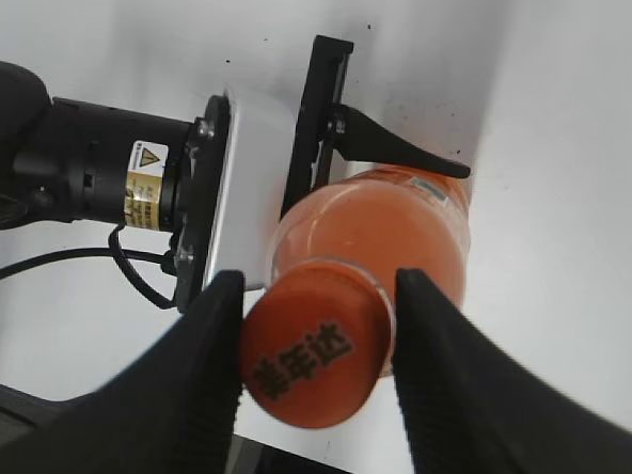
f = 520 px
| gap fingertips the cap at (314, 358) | 2.1 cm. |
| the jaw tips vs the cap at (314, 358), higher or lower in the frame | Higher. |
